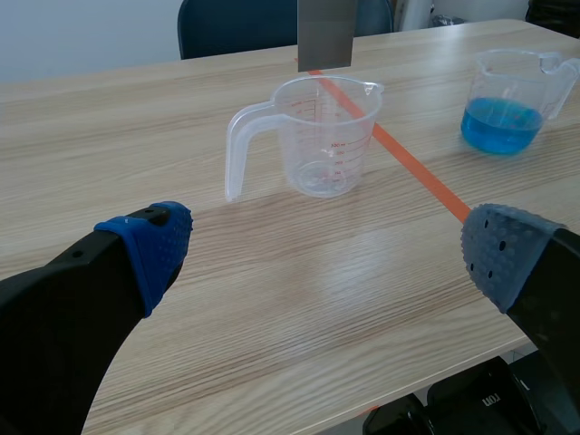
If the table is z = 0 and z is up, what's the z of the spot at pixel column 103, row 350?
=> 5.8in
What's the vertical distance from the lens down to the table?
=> 8.8in
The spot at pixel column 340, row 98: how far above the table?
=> 2.8in
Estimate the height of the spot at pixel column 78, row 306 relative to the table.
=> 6.4in
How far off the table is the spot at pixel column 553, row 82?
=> 3.0in
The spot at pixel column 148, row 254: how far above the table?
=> 6.0in
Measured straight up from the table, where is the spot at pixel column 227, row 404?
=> 0.0in
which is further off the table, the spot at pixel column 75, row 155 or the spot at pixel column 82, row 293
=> the spot at pixel column 82, row 293
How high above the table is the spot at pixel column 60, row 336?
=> 6.4in
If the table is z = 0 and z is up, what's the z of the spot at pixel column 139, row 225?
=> 6.3in
